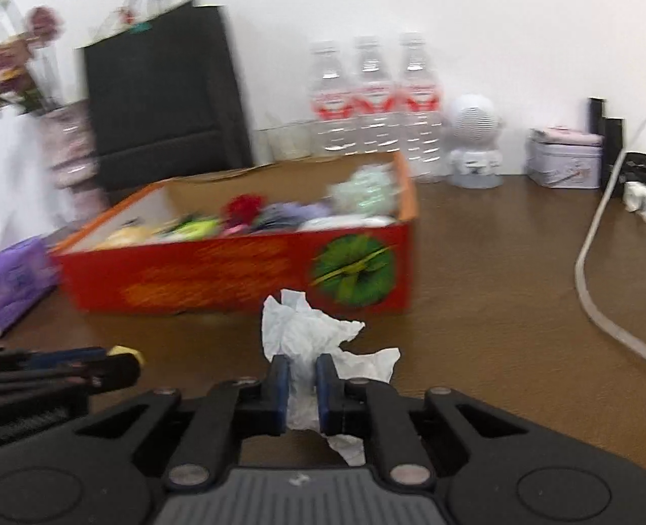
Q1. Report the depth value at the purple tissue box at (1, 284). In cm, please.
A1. Around 30.7 centimetres.

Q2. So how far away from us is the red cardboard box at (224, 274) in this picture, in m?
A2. Around 0.266 metres.

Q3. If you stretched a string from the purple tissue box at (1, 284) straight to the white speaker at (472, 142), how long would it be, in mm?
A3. Around 623 millimetres.

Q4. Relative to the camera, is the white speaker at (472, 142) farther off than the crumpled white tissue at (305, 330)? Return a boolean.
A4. True

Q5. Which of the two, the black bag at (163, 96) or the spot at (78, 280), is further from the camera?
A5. The black bag at (163, 96).

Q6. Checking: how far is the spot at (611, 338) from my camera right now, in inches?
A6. Around 7.9 inches.

